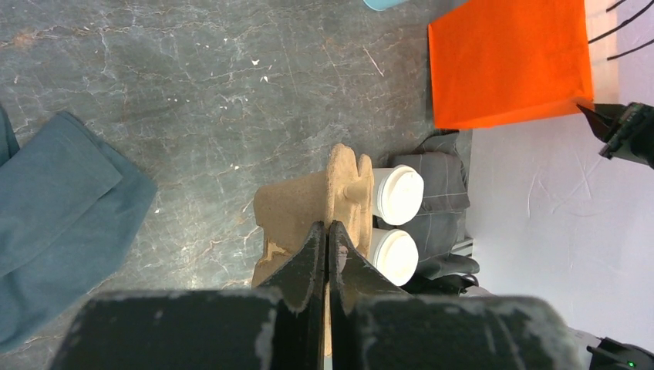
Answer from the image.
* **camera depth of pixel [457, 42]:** 626 mm
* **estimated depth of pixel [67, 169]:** 318 mm
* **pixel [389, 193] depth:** 481 mm
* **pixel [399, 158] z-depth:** 622 mm
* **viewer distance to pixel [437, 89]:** 678 mm
